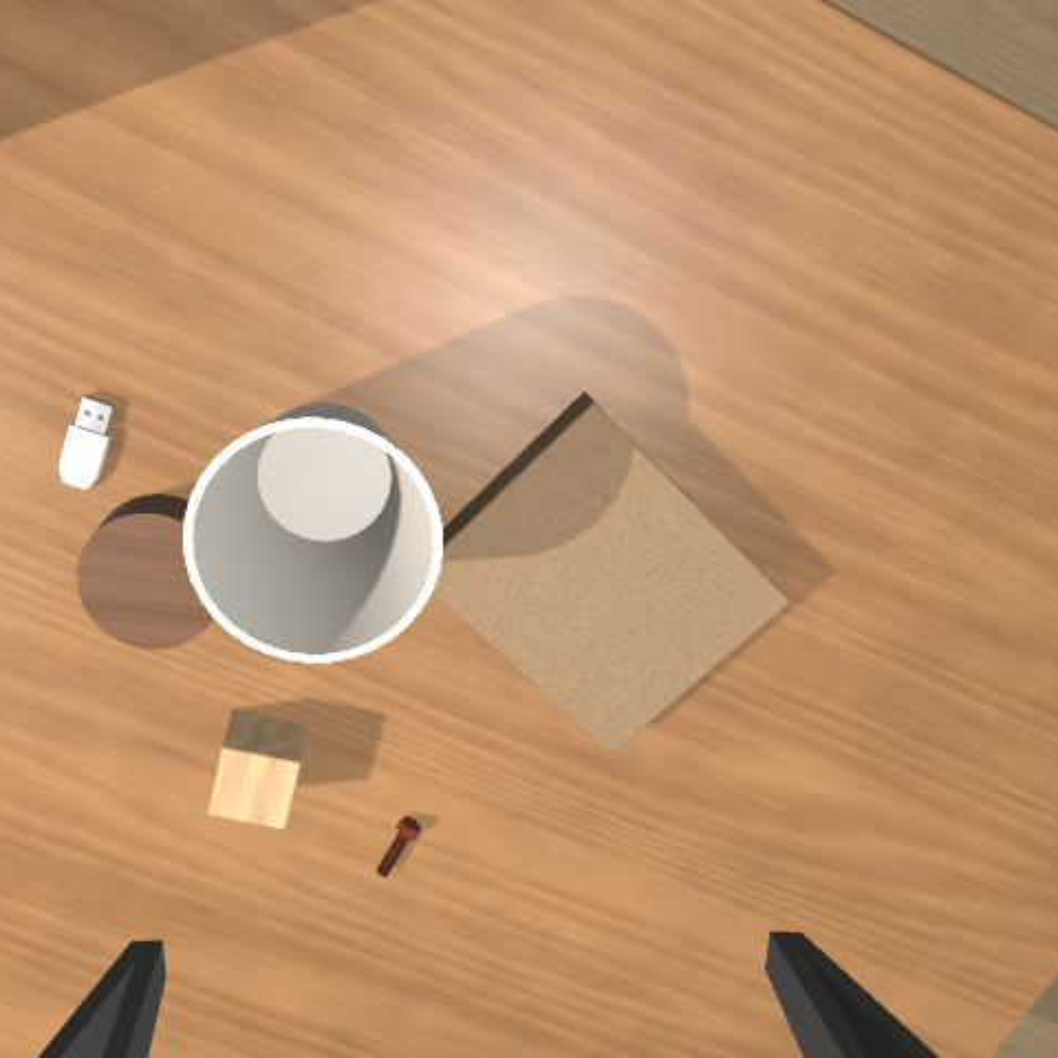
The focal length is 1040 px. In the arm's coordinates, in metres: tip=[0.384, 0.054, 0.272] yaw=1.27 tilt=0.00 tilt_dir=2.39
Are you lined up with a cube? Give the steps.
Cube: pixel (258, 770)
Spot straight below the gripper: (409, 474)
Offset right in the image ≈ -0.059 m
Offset up in the image ≈ -0.137 m
Image right, in the arm's axes = (cos(yaw), sin(yaw)) = (cos(1.27), sin(1.27)) = (0.296, 0.955)
Image up, in the arm's axes = (-sin(yaw), cos(yaw)) = (-0.955, 0.296)
Move = offset right × image right + offset up × image up = -0.059 × (0.296, 0.955) + (-0.137) × (-0.955, 0.296) = (0.113, -0.097) m
Goal = tip + move = (0.384, 0.054) + (0.113, -0.097) = (0.497, -0.043) m
Length of the move = √(0.113² + (-0.097)²) = 0.149 m
Lined up (within 0.02 m)? 0.149 ≥ 0.02, so no
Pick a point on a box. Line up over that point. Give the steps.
Box: pixel (600, 576)
Spot straight below the gripper: (409, 474)
Offset right in the image ≈ 0.077 m
Offset up in the image ≈ -0.059 m
Image right, in the arm's axes = (cos(yaw), sin(yaw)) = (cos(1.27), sin(1.27)) = (0.296, 0.955)
Image up, in the arm's axes = (-sin(yaw), cos(yaw)) = (-0.955, 0.296)
Move = offset right × image right + offset up × image up = 0.077 × (0.296, 0.955) + (-0.059) × (-0.955, 0.296) = (0.079, 0.056) m
Goal = tip + move = (0.384, 0.054) + (0.079, 0.056) = (0.463, 0.110) m
Length of the move = √(0.079² + 0.056²) = 0.097 m
Already lined up (within 0.02 m)? 0.097 ≥ 0.02, so no
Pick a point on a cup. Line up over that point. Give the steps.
Cup: pixel (314, 536)
Spot straight below the gripper: (409, 474)
Offset right in the image ≈ -0.036 m
Offset up in the image ≈ -0.047 m
Image right, in the arm's axes = (cos(yaw), sin(yaw)) = (cos(1.27), sin(1.27)) = (0.296, 0.955)
Image up, in the arm's axes = (-sin(yaw), cos(yaw)) = (-0.955, 0.296)
Move = offset right × image right + offset up × image up = -0.036 × (0.296, 0.955) + (-0.047) × (-0.955, 0.296) = (0.034, -0.048) m
Goal = tip + move = (0.384, 0.054) + (0.034, -0.048) = (0.418, 0.006) m
Length of the move = √(0.034² + (-0.048)²) = 0.059 m
Already lined up (within 0.02 m)? 0.059 ≥ 0.02, so no
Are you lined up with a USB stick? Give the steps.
USB stick: pixel (87, 444)
Spot straight below the gripper: (409, 474)
Offset right in the image ≈ -0.123 m
Offset up in the image ≈ -0.007 m (measured parallel to the ground, though from here the point appears above the landing spot)
Image right, in the arm's axes = (cos(yaw), sin(yaw)) = (cos(1.27), sin(1.27)) = (0.296, 0.955)
Image up, in the arm's axes = (-sin(yaw), cos(yaw)) = (-0.955, 0.296)
Move = offset right × image right + offset up × image up = -0.123 × (0.296, 0.955) + (-0.007) × (-0.955, 0.296) = (-0.030, -0.120) m
Goal = tip + move = (0.384, 0.054) + (-0.030, -0.120) = (0.354, -0.066) m
Length of the move = √((-0.030)² + (-0.120)²) = 0.124 m
Lined up (within 0.02 m)? 0.124 ≥ 0.02, so no
